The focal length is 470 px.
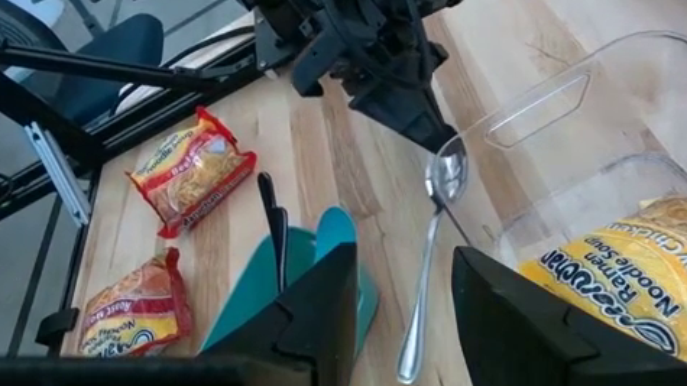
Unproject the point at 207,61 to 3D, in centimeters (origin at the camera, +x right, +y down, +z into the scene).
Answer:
(-20.7, -20.2, 72.2)

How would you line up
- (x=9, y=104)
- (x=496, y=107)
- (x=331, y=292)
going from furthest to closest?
(x=9, y=104), (x=496, y=107), (x=331, y=292)

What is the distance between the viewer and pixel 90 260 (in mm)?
603

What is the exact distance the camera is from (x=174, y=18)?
264.8cm

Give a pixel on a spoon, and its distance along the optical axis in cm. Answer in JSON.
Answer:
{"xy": [415, 326], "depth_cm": 35.4}

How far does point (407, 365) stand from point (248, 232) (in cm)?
22.9

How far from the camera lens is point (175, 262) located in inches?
19.25

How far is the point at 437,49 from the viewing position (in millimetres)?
401

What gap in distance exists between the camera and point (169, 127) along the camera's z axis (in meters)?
0.679

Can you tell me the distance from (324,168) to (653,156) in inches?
11.60

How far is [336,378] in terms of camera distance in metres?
0.078

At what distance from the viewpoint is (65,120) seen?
2.172 feet

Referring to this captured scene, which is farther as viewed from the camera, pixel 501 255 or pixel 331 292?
pixel 501 255

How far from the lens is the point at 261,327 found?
6.7cm

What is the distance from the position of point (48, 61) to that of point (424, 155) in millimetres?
478

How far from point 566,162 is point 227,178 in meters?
0.346

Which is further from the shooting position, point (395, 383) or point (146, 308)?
point (146, 308)

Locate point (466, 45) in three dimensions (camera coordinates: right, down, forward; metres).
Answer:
(0.131, -0.156, 0.489)
